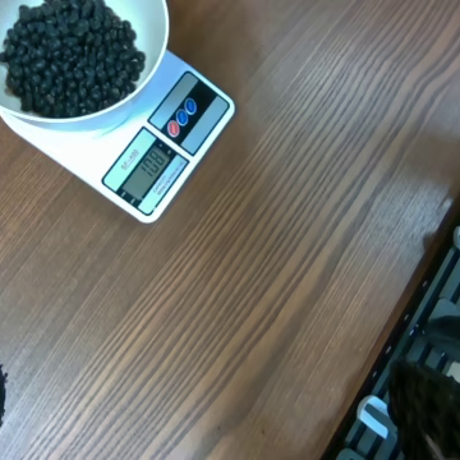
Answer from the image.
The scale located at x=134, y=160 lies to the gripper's left.
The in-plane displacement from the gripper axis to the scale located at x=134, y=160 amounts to 65 millimeters to the left and 37 millimeters down.
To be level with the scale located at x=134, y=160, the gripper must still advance 302 millimeters.
